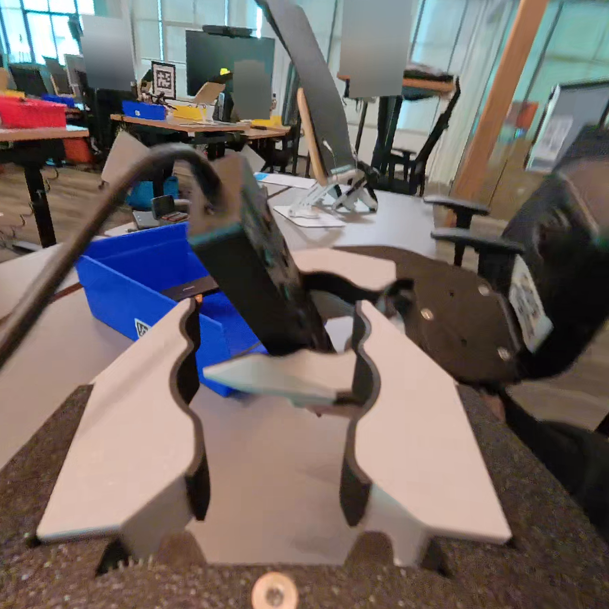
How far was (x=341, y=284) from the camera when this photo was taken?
0.714 ft

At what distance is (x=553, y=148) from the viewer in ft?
5.408

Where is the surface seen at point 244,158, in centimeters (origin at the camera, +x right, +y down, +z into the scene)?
(-2.4, -5.4, 14.7)

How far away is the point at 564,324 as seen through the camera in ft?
0.563

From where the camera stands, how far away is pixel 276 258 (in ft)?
0.504

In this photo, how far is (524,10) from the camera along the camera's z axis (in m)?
3.291

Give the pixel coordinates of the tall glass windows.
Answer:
(45,12)

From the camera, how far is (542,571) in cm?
5.6

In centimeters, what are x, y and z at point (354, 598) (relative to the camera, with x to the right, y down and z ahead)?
(0.6, 4.0, 4.7)

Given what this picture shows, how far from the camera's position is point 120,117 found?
3134 millimetres

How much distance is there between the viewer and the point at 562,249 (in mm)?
155
